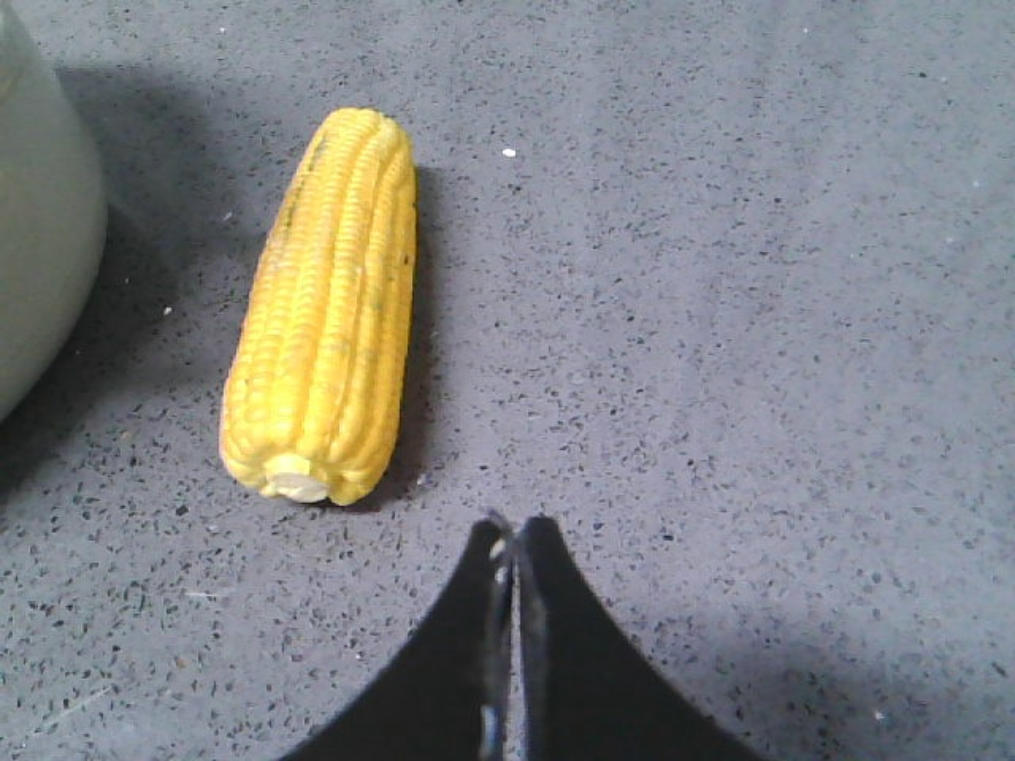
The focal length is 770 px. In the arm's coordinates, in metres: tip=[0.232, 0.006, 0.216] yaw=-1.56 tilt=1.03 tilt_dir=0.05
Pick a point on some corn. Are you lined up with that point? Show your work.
Corn: pixel (311, 397)
Going straight down, the gripper lands at: (548, 743)
Error right in the image ≈ -0.058 m
Error up in the image ≈ 0.078 m
Image right, in the arm's axes = (cos(yaw), sin(yaw)) = (cos(-1.56), sin(-1.56)) = (0.011, -1.000)
Image up, in the arm's axes = (-sin(yaw), cos(yaw)) = (1.000, 0.011)
Move = error right × image right + error up × image up = -0.058 × (0.011, -1.000) + 0.078 × (1.000, 0.011) = (0.077, 0.059) m
Goal = tip + move = (0.232, 0.006) + (0.077, 0.059) = (0.309, 0.065) m
Distance to move = √(0.077² + 0.059²) = 0.097 m
Lined up (within 0.02 m)? 0.097 ≥ 0.02, so no
